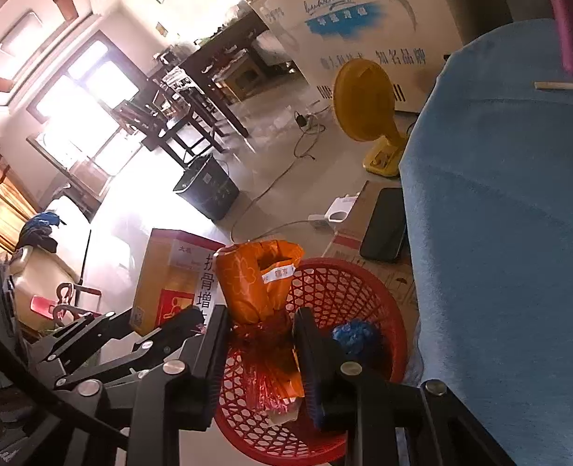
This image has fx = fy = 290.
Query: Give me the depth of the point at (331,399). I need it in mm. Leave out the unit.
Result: 71
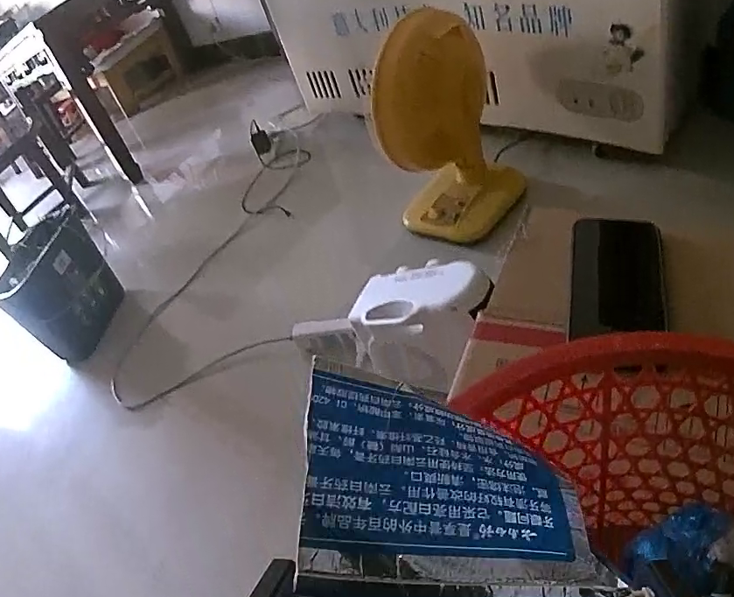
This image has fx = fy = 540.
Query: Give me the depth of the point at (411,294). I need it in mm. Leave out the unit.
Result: 698
